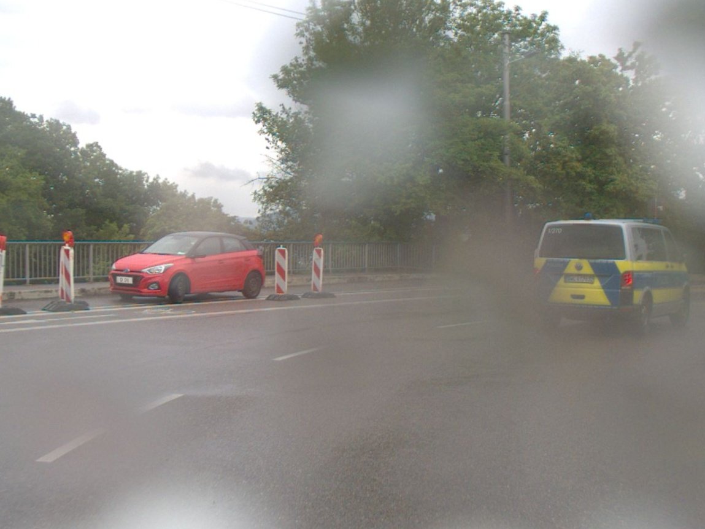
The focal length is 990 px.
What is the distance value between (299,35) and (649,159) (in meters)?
16.7

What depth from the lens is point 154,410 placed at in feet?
28.9

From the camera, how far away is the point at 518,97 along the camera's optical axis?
44621mm

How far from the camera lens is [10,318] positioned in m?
16.9

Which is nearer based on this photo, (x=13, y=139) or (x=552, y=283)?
(x=552, y=283)

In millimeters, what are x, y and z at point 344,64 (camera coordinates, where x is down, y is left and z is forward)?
(-8480, 359, 43976)

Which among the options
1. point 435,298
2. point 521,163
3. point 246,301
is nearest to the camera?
point 246,301

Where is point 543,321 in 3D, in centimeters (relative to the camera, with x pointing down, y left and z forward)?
(96, -339, 1804)

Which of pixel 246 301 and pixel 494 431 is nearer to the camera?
pixel 494 431

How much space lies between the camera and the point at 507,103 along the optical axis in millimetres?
39918

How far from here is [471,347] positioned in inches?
586

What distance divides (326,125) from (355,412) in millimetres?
31187

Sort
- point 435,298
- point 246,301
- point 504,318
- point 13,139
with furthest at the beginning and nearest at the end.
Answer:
point 13,139 > point 435,298 > point 246,301 > point 504,318

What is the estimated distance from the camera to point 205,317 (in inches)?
716

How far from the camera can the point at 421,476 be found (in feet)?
22.6

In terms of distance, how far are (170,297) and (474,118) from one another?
73.9 ft

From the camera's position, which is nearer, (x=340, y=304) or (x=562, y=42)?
(x=340, y=304)

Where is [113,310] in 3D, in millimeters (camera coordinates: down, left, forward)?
(864, 4665, 19036)

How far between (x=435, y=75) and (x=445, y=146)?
5.95 meters

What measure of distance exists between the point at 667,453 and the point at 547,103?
118ft

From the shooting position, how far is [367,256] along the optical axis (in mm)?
34947

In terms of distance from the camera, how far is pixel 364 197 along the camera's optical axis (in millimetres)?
37319

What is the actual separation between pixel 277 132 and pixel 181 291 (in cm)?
2323
